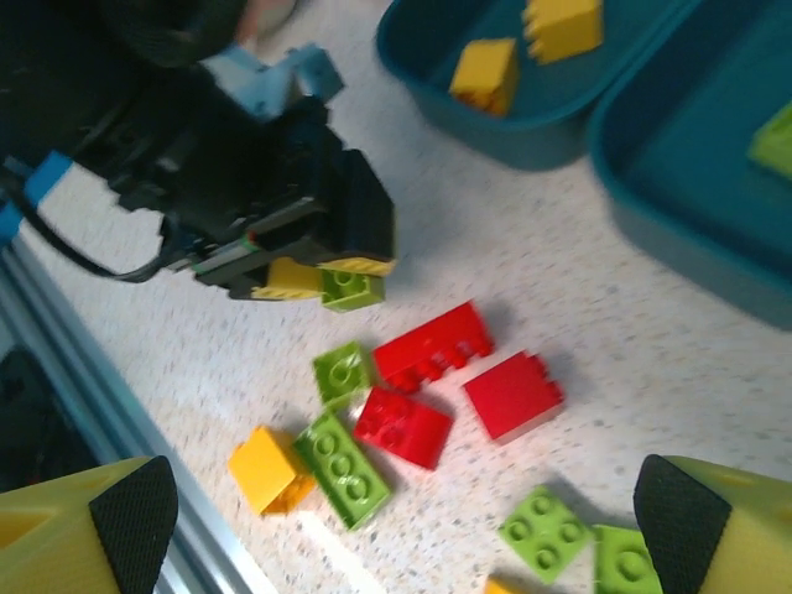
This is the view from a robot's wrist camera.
Prompt: The green lego located at (353, 488) — real length?
A. 9.6cm
B. 14.1cm
C. 20.9cm
D. 6.5cm
Response: D. 6.5cm

Prompt: Estimate the real-world distance between the yellow lego located at (485, 81) and the green lego located at (353, 488).
A. 42.3cm
B. 26.4cm
C. 67.7cm
Response: B. 26.4cm

Prompt: Distance from camera: which is greater, the yellow lego located at (485, 81) or the red lego located at (515, 399)?
A. the red lego
B. the yellow lego
Response: B. the yellow lego

